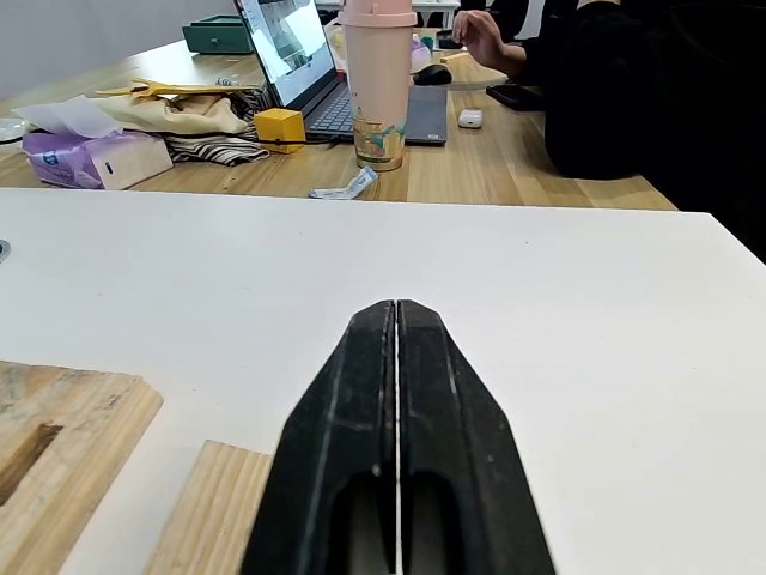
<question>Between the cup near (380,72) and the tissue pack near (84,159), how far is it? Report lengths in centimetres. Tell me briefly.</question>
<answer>I'd say 34.4 centimeters.</answer>
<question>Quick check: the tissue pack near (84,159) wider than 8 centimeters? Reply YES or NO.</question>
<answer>NO</answer>
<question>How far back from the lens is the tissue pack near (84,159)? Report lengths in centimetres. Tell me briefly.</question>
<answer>Close to 40.2 centimeters.</answer>
